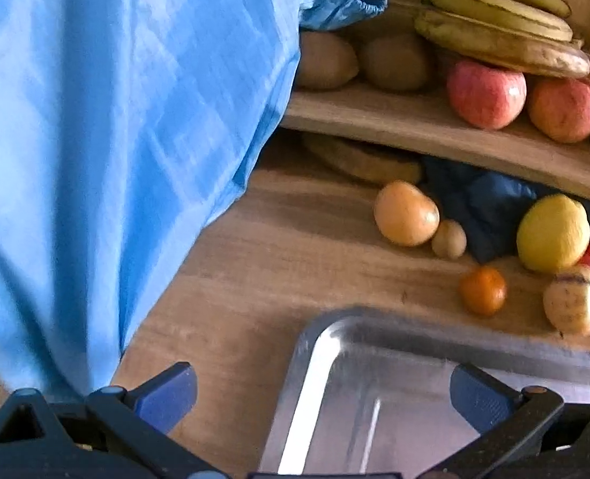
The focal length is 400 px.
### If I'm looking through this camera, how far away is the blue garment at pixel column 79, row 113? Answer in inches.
Depth: 7 in.

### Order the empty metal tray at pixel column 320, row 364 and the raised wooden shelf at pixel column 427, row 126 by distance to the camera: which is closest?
The empty metal tray sits closer.

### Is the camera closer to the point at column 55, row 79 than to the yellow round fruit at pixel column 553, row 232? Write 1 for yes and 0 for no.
1

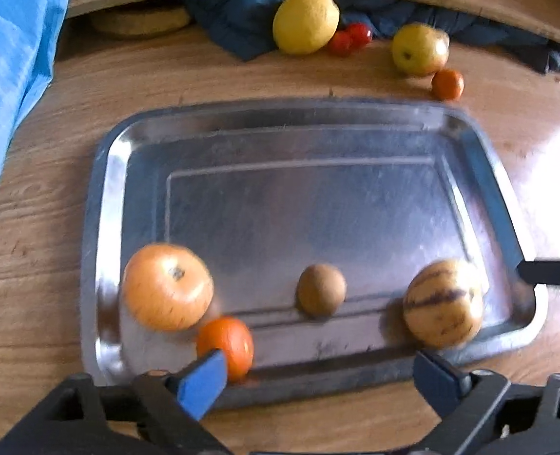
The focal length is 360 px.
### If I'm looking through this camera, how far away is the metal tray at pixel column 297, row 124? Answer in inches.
Depth: 10 in.

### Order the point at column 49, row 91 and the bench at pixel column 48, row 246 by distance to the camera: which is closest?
The bench at pixel column 48, row 246 sits closer.

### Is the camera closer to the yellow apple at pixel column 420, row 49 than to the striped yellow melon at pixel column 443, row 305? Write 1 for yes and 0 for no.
0

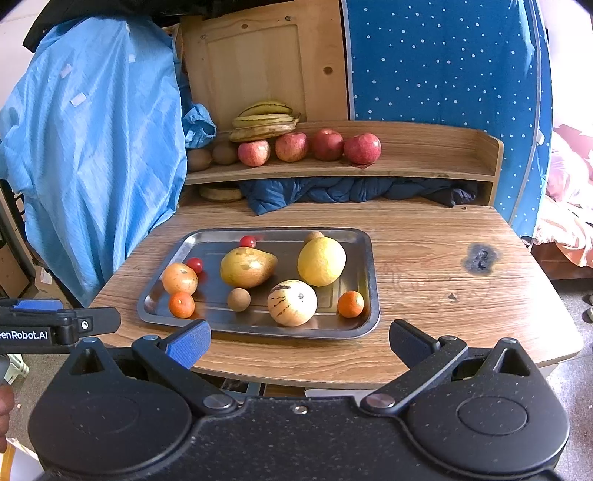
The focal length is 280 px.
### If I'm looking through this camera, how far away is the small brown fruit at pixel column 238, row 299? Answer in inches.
Depth: 12 in.

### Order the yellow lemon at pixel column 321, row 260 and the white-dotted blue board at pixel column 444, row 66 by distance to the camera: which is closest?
The yellow lemon sits closer.

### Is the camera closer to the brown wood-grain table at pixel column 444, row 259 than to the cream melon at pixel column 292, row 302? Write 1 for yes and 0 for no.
0

